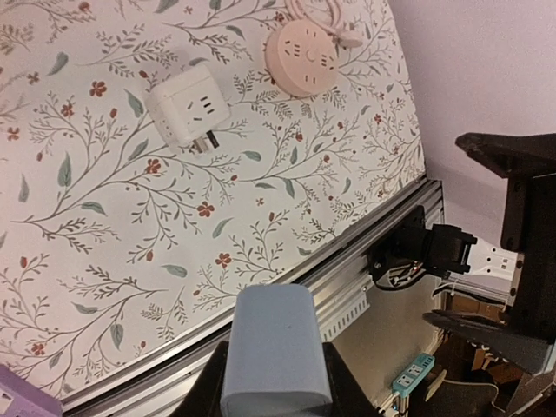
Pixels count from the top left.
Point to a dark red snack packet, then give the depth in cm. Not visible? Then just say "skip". skip
How far off is the white cube from whoever took this picture? Give it in cm. Not visible? Then just say "skip". 23.4
Is the spot at pixel (250, 190) further away from the camera than the spot at pixel (438, 387)? Return a boolean. false
The spot at pixel (210, 180) or the spot at pixel (56, 129): which one is farther away from the camera? spot at pixel (210, 180)
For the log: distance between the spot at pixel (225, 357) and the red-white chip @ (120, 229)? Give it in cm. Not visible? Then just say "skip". skip
